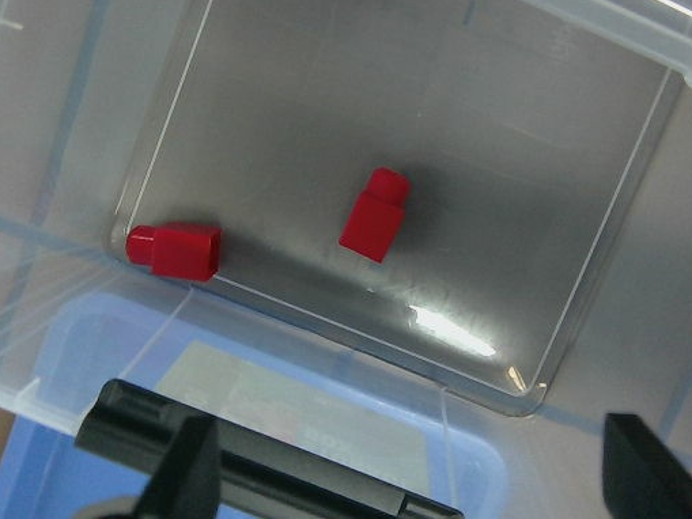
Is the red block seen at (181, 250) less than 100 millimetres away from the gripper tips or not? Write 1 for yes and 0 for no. 0
